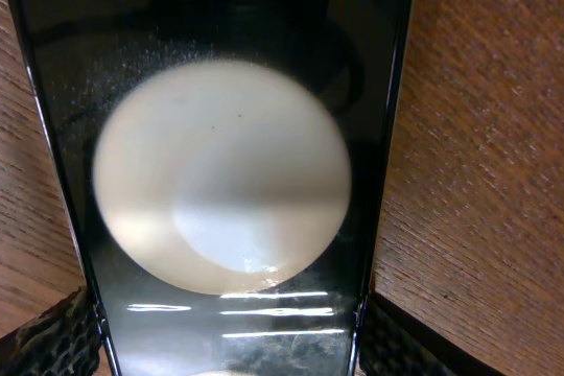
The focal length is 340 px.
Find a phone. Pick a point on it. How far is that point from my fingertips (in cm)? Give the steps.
Where the fingertips would meet: pixel (233, 308), depth ≈ 9.5 cm
Phone: pixel (97, 43), depth ≈ 6.9 cm
Forward = object depth − fingertip depth = 6.9 − 9.5 = -2.6 cm
Right of the fingertips ≈ -2.7 cm
Down from the fingertips ≈ -6.3 cm
Straight-line distance = √(forward² + right² + down²) = √((-2.6)² + (-2.7)² + (-6.3)²) = 7.3 cm
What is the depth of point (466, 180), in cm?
8.4
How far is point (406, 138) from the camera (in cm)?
7.9
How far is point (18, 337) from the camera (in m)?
0.068
